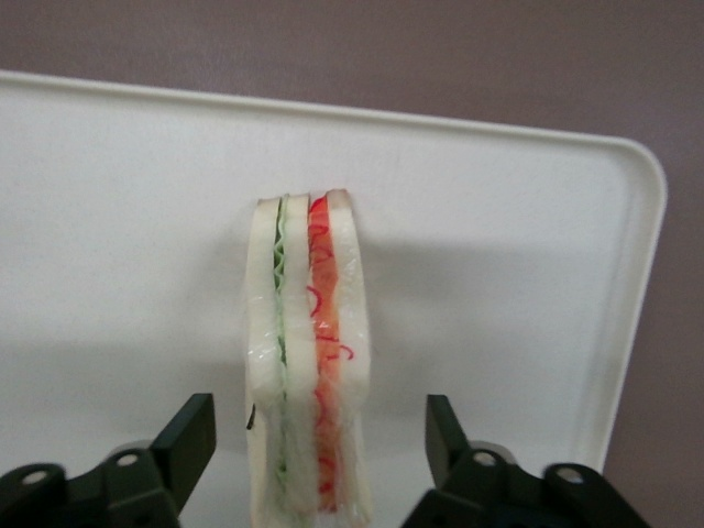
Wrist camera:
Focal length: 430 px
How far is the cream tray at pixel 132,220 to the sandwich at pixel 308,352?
The distance is about 12.1 cm.
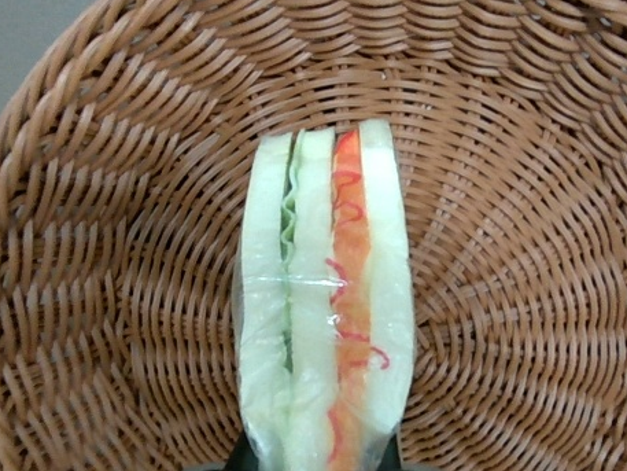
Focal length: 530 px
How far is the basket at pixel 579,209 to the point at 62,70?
The distance is about 18.8 cm.
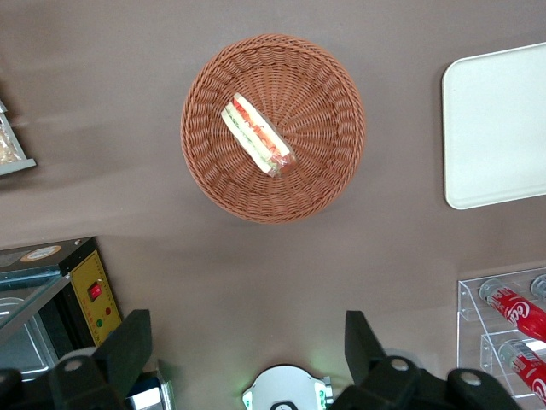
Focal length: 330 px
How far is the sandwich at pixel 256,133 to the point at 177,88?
The distance is about 17.7 cm.
